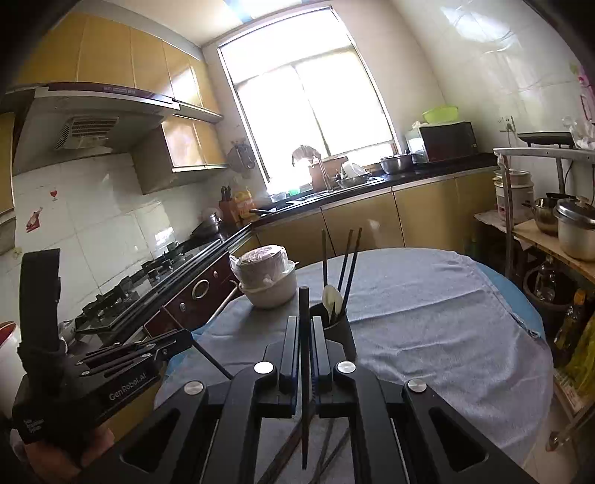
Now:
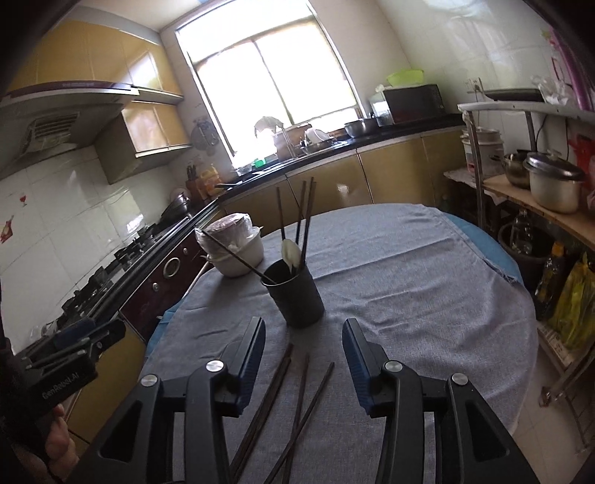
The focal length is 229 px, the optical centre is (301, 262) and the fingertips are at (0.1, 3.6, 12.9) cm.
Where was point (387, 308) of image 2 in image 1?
[417, 359]
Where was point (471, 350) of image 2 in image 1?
[491, 403]
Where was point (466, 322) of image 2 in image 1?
[489, 376]
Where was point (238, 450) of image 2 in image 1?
[262, 477]
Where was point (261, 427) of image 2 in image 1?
[286, 462]
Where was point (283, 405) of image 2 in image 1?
[309, 444]
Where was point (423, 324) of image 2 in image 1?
[450, 377]
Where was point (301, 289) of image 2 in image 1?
[339, 336]
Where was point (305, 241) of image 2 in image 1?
[348, 290]
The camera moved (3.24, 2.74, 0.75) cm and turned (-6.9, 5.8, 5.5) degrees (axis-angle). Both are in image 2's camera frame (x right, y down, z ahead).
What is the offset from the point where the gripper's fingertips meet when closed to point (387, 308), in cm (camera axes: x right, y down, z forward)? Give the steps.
Match in image 1: (417, 359)
Lens distortion: too large to triangulate
Estimated depth ≈ 34.6 cm
Right of the camera ≈ 13.9 cm
Down from the camera ≈ 7.4 cm
From the fingertips = (right, down, depth) - fingertips = (13.9, 7.4, 34.6) - (0.1, 3.6, 12.9) = (13.8, 3.8, 21.7) cm
Between the fingers? no
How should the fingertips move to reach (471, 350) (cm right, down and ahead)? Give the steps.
Match in image 1: (491, 403)
Lens distortion: too large to triangulate
Estimated depth ≈ 21.8 cm
Right of the camera ≈ 21.9 cm
Down from the camera ≈ 11.3 cm
From the fingertips = (right, down, depth) - fingertips = (21.9, 11.3, 21.8) - (0.1, 3.6, 12.9) = (21.8, 7.7, 8.9) cm
Between the fingers? no
